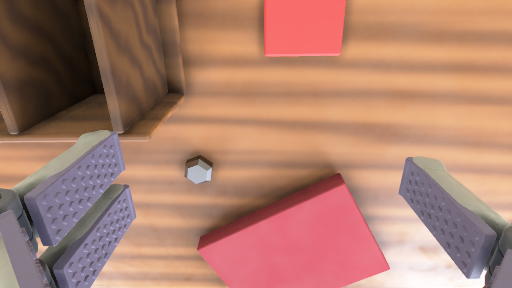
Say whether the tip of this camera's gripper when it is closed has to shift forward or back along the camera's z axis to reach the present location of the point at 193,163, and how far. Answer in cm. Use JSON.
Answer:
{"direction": "forward", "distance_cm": 13.6}

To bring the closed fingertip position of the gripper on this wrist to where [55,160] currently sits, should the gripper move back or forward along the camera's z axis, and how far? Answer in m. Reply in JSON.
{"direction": "back", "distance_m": 0.032}

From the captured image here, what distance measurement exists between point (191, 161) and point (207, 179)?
2.2cm

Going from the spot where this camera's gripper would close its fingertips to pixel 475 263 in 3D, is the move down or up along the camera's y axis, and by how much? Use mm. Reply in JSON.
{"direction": "down", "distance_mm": 21}

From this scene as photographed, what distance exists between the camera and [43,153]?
27.8 centimetres

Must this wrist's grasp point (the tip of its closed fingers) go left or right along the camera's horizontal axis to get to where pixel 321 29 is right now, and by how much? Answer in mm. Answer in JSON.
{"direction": "right", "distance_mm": 46}

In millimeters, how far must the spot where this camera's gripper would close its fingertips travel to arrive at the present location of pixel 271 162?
146

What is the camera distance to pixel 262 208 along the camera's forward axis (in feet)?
0.97

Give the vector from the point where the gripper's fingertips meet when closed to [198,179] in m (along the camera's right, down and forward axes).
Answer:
(-0.056, 0.019, 0.141)

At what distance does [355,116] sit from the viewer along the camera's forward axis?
0.846ft

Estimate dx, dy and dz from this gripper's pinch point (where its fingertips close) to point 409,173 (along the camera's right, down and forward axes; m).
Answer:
(0.060, -0.002, -0.009)

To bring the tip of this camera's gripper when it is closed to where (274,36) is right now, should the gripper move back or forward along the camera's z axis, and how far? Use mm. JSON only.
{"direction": "forward", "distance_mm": 95}

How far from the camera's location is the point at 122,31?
16.4 centimetres

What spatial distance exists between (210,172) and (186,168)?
22 mm

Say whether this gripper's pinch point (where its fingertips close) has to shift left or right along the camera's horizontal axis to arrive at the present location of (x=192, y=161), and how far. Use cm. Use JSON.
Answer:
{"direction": "left", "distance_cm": 6.1}

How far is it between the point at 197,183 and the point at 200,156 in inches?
0.99

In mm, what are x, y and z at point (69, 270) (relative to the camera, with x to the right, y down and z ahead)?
(-59, 40, 94)

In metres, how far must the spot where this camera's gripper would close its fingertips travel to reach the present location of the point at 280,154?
0.14

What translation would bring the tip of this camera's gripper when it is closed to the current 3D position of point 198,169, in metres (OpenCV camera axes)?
(-0.055, 0.009, 0.136)

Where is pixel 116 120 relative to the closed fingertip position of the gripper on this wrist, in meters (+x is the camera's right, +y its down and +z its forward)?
(-0.079, -0.027, 0.029)
